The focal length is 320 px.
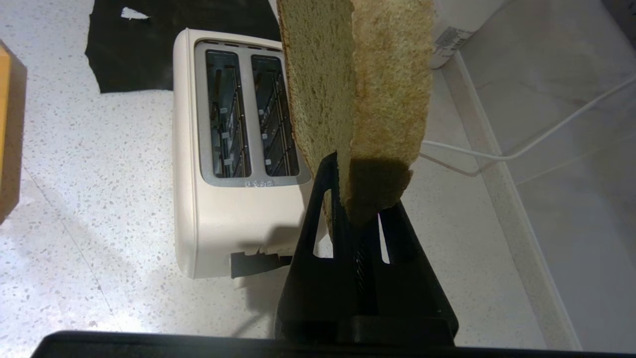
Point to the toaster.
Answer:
[233, 149]

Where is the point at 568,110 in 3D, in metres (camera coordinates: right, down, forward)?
(0.376, -0.105, 0.482)

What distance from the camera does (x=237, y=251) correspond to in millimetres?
243

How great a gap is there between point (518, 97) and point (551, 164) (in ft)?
0.418

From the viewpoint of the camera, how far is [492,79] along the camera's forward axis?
0.593 m

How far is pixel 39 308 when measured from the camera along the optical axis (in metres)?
0.293

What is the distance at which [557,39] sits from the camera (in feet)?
1.603

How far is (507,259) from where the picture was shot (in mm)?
540

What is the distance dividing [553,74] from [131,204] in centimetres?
61.9

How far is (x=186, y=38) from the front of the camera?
0.281 m

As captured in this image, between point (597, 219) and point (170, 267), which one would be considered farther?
point (597, 219)

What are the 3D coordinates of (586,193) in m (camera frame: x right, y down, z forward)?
(0.391, 0.019, 0.466)

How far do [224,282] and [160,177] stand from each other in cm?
14.3

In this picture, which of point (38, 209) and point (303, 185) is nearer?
point (303, 185)

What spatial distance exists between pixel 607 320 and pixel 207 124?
58.8 cm

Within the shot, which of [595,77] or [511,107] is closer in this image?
[595,77]

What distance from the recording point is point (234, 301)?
1.152 feet

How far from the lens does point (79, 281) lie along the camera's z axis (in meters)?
0.311
